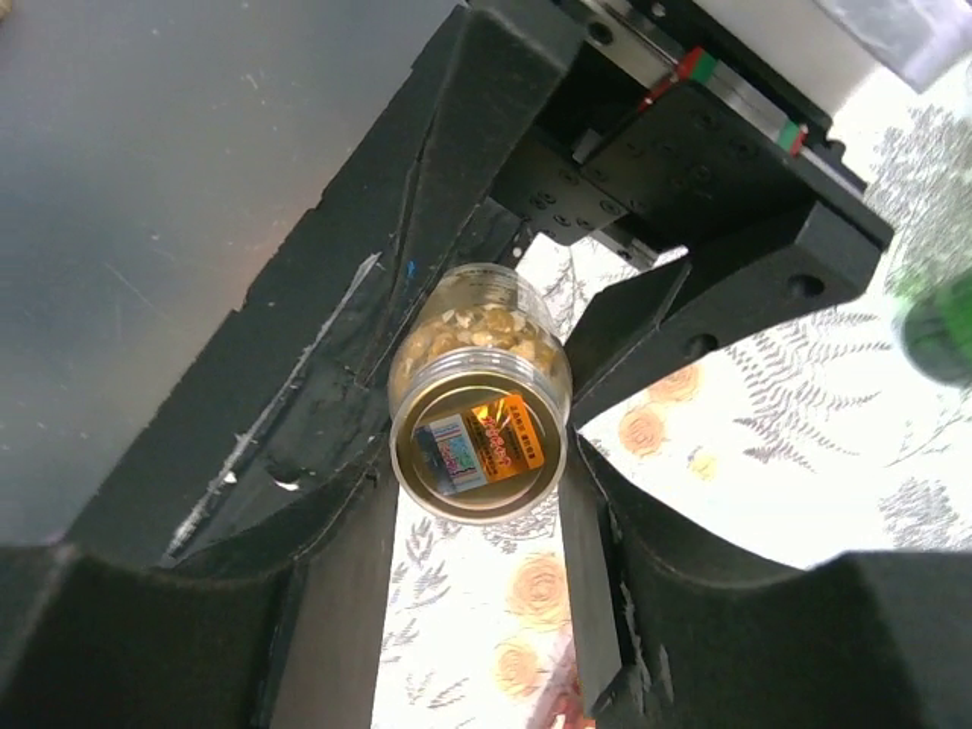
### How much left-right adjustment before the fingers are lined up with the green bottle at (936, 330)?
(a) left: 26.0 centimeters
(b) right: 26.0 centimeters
b

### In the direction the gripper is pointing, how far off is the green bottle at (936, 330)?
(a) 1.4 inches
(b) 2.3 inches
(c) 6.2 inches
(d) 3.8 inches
c

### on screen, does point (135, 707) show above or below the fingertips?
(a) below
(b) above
a

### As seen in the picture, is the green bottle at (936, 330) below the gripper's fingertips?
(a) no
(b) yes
a

